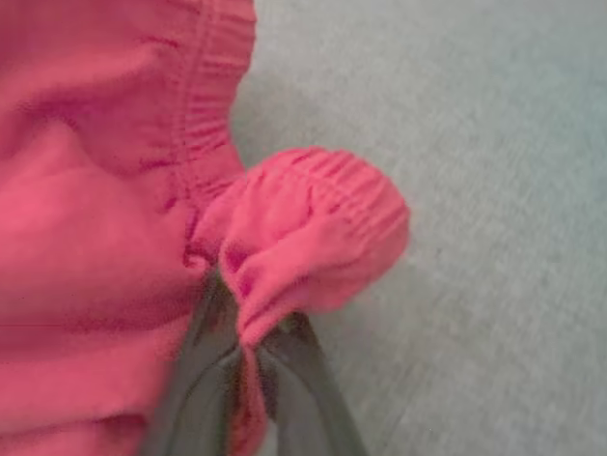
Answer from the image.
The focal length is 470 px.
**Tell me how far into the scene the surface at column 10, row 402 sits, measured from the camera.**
7.4 cm.

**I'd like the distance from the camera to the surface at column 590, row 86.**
21.0 cm.

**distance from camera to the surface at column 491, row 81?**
19.6 cm.

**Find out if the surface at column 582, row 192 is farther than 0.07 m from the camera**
Yes.

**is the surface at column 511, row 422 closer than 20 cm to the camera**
Yes.

